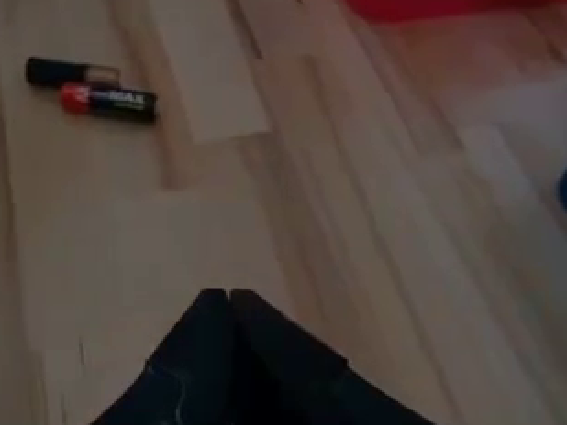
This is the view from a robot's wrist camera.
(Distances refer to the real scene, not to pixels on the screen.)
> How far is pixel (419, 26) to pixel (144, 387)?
13.7 in
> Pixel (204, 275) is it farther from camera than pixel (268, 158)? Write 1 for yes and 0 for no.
0
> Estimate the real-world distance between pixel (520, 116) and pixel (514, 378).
Roughly 5.9 in in a straight line.
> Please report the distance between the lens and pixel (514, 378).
Roughly 10.4 in from the viewpoint.
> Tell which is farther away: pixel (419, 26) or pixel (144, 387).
The more distant is pixel (419, 26).
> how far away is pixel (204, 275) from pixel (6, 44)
Roughly 6.9 in.
